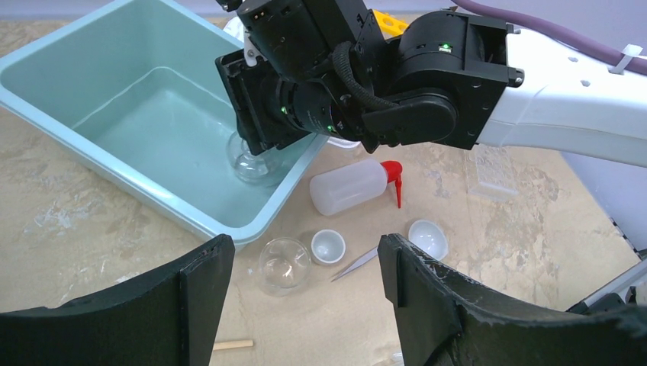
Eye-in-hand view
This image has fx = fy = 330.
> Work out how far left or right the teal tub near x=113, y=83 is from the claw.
Roughly 0.271 metres to the left.
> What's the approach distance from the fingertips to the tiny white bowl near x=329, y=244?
0.152 metres in the pointing direction.
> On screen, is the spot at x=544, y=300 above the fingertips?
Nope.
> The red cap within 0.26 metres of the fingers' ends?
Nope.
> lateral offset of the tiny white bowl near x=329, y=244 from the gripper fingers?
That's 0.009 metres to the right.
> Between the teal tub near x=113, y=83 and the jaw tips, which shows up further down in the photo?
In the photo, the jaw tips appear further down.
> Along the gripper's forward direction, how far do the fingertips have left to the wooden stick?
Still 0.035 metres.
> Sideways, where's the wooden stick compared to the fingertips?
It's 0.095 metres to the left.
